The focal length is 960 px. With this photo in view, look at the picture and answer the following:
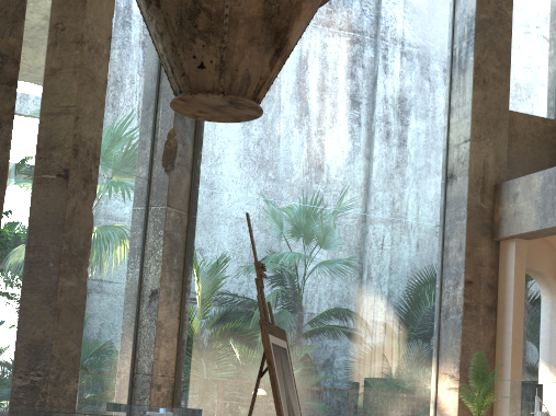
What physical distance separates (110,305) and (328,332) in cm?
1191

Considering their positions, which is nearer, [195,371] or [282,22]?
[282,22]

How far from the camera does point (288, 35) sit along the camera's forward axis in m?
8.48

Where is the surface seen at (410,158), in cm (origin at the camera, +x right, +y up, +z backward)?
(776, 288, -5671)

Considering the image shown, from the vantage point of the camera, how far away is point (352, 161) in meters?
54.9

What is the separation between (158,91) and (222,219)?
1585 inches

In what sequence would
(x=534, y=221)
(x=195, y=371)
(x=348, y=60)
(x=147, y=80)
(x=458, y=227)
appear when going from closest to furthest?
(x=534, y=221), (x=458, y=227), (x=147, y=80), (x=195, y=371), (x=348, y=60)

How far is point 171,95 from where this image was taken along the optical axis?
36.4 feet

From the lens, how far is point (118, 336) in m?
47.4

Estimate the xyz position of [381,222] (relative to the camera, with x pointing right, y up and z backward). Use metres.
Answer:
(5.93, -0.88, -55.52)

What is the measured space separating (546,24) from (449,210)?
5064 centimetres

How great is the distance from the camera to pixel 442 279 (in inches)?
486

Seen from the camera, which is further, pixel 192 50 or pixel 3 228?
pixel 3 228

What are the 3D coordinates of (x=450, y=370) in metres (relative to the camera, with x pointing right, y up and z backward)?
(2.13, -2.02, -11.85)

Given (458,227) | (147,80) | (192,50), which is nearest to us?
(192,50)

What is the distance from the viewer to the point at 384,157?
2224 inches

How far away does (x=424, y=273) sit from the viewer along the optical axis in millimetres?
53044

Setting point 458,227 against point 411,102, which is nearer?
point 458,227

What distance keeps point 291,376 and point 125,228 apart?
40709mm

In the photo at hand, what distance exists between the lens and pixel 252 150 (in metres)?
52.5

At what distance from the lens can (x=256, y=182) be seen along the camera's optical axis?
5309 cm

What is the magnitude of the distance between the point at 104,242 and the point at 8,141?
35.5m

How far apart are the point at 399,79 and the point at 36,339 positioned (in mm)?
52723
